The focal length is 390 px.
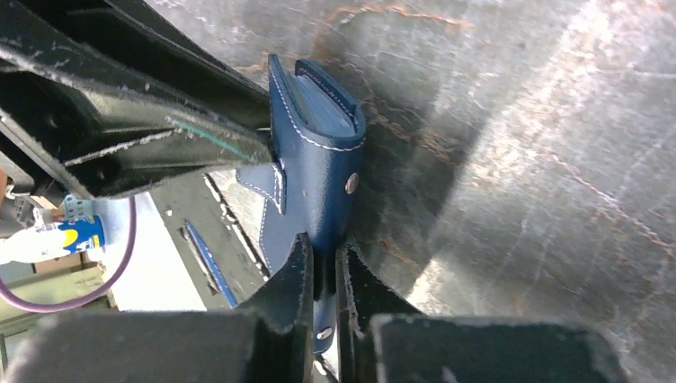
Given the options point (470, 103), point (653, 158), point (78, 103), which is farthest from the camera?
point (78, 103)

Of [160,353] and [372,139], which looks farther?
[372,139]

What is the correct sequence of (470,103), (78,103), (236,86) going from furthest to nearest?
1. (236,86)
2. (78,103)
3. (470,103)

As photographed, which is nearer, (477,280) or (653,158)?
(653,158)

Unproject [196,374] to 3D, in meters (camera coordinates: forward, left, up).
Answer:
(0.031, 0.011, -0.015)

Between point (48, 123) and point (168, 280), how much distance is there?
308 millimetres

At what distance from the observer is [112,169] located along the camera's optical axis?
165 mm

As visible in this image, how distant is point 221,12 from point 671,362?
0.247 m

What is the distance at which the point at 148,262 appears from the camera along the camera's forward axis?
47.2 cm

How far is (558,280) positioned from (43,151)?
0.580 ft

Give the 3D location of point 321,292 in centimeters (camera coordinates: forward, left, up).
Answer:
(8.9, 0.4, -2.3)

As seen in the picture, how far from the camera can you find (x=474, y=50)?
0.115m

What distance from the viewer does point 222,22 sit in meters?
0.228

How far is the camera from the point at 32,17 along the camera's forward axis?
0.120 metres

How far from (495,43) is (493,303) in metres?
0.080

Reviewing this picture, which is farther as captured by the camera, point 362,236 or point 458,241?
point 362,236

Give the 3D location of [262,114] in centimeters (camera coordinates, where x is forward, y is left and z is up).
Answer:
(17.4, 3.4, 3.4)

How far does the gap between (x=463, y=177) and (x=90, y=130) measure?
14.1 cm

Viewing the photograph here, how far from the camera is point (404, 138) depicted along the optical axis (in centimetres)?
14.1

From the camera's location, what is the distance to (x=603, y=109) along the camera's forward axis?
0.307ft

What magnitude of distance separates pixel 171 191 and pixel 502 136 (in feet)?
1.012

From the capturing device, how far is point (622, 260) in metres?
0.096

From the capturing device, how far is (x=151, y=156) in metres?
0.161
